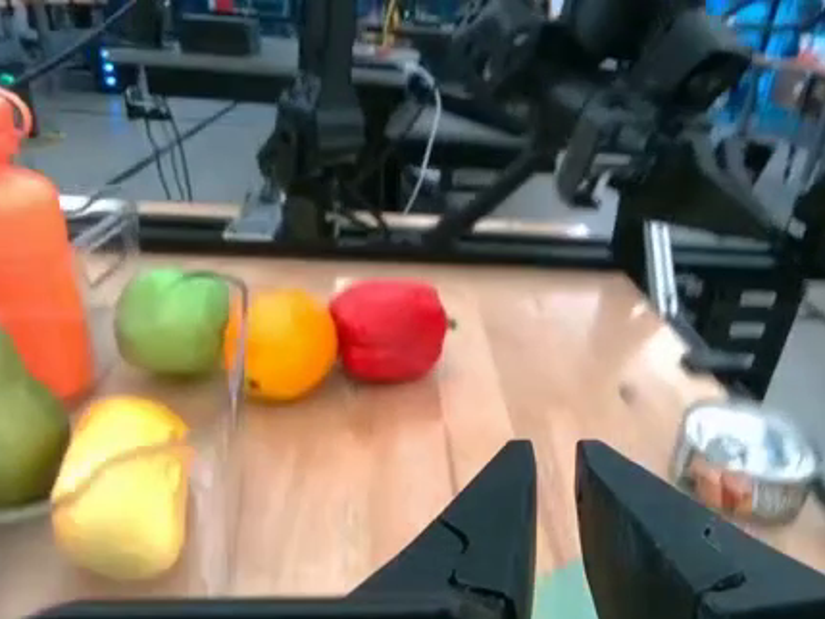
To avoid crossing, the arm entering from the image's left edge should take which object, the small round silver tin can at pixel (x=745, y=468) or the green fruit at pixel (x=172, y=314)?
the green fruit
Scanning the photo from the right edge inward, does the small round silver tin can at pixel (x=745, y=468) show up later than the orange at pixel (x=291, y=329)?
no
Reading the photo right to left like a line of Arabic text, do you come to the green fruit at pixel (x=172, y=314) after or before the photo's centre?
after
